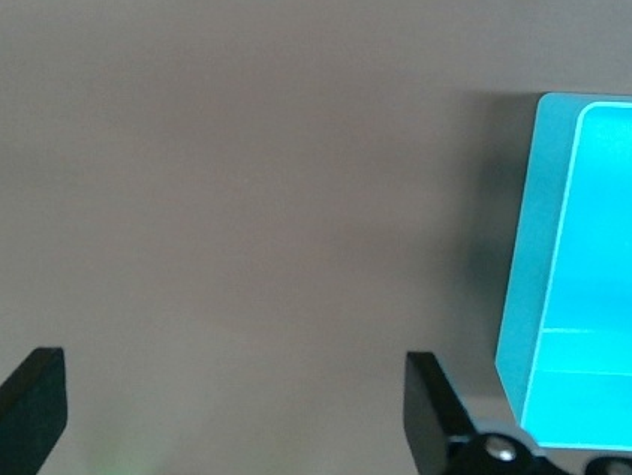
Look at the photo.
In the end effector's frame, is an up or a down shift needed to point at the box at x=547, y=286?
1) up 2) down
2

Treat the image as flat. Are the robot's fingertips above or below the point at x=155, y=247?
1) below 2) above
1

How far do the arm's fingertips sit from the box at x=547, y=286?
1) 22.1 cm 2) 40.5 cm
2

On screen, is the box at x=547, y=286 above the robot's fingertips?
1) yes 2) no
1

